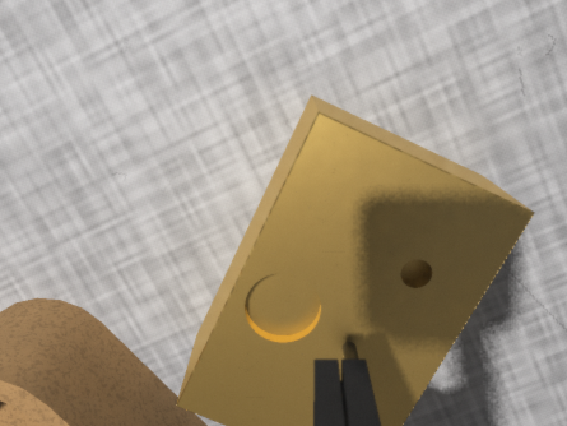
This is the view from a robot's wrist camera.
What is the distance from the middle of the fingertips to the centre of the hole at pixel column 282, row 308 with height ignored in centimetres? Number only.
1.5
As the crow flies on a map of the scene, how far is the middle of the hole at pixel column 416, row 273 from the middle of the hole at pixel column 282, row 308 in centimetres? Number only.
4.6
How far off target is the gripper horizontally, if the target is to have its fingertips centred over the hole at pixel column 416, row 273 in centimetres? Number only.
3.1
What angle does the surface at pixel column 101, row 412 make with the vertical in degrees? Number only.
0
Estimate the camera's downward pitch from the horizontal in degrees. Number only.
72
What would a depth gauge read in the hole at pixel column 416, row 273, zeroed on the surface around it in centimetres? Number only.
0.7
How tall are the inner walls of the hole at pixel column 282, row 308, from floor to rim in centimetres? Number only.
0.4
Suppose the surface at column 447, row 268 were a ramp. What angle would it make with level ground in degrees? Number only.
0
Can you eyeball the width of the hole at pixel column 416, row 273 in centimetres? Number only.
1.0
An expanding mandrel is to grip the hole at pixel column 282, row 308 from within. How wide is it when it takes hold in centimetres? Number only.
2.6
